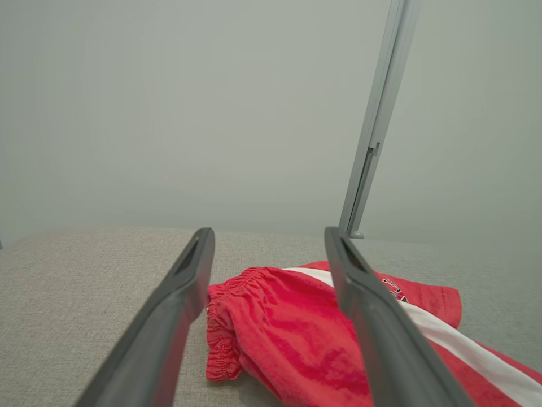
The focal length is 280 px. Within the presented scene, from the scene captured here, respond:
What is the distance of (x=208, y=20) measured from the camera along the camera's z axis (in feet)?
1.905

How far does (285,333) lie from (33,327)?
0.774ft

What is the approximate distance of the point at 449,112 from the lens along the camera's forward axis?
0.704 m

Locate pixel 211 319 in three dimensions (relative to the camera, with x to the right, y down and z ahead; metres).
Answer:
(-0.046, 0.092, 0.223)

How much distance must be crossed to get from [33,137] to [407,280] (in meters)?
0.830

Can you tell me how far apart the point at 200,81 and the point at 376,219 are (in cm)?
60.5

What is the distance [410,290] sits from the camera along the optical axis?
1.090 ft

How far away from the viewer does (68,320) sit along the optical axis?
26.5cm

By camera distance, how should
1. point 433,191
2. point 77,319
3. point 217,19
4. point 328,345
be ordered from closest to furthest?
1. point 328,345
2. point 77,319
3. point 217,19
4. point 433,191

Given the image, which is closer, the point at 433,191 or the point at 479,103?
the point at 479,103

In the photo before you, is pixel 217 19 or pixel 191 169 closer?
pixel 217 19

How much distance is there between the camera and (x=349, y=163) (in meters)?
0.737

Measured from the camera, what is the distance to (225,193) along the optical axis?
0.737 meters

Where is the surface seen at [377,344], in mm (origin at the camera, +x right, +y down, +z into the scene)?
(24, 32, 62)

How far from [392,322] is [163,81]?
0.685 m

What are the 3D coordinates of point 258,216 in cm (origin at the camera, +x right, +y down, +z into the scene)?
(-3.3, 3.7, 77.0)

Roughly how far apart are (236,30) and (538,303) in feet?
2.328

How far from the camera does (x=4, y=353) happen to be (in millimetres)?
229

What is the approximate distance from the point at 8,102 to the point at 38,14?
0.204 metres

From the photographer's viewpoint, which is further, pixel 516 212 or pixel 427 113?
pixel 516 212

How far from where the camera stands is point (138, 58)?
23.50 inches

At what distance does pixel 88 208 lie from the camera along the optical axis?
2.371 feet

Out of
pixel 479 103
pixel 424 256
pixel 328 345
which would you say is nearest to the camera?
pixel 328 345
